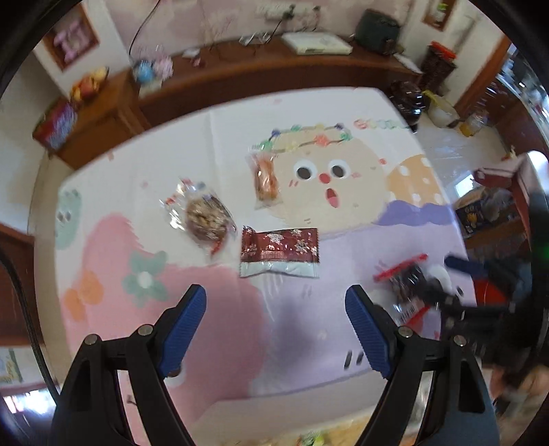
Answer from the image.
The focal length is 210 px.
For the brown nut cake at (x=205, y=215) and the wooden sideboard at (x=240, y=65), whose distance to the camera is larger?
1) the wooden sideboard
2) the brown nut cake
1)
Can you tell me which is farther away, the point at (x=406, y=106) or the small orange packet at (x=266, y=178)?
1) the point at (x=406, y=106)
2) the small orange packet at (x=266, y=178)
1)
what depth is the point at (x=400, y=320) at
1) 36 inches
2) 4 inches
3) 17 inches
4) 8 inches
4)
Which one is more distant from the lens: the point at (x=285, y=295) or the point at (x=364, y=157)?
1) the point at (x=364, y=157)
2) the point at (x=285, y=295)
1)
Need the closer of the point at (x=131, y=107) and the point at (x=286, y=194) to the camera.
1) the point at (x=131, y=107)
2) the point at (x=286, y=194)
2)
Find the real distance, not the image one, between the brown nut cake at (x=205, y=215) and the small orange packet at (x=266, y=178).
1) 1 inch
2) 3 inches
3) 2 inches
2)
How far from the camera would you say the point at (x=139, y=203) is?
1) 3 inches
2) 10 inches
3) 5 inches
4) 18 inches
2)
